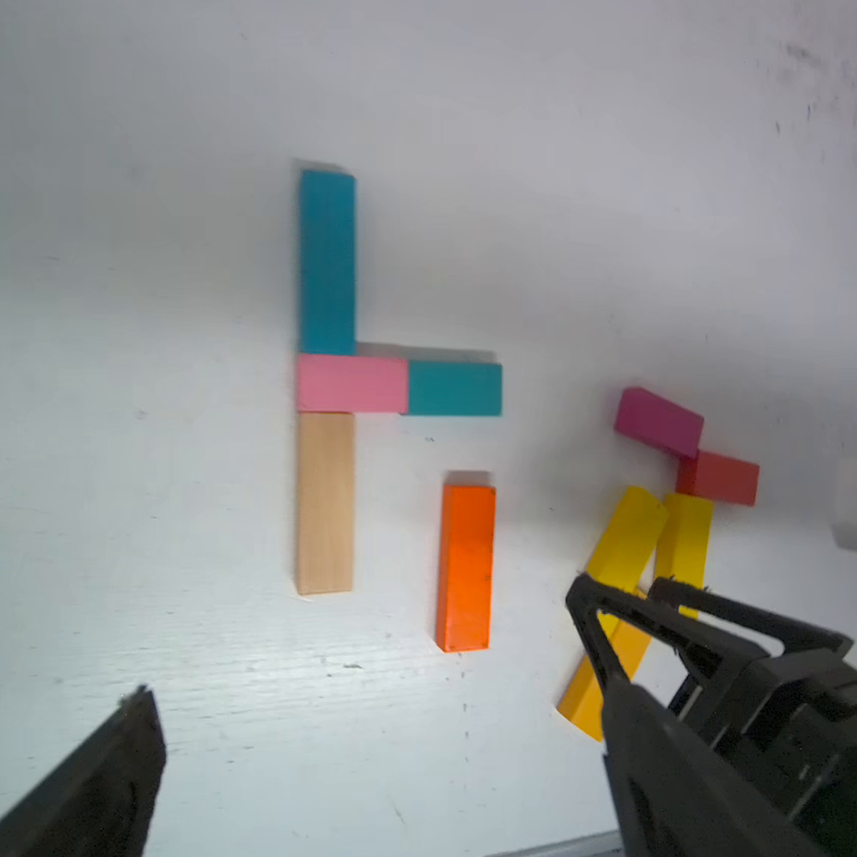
which one closer to camera, the short pink wooden block at (341,383) or the red block at (722,478)? Reply in plain English.
The closer one is the short pink wooden block.
Compute the real length of the short pink wooden block at (341,383). Reply in plain English.
About 6.0 centimetres, I think.
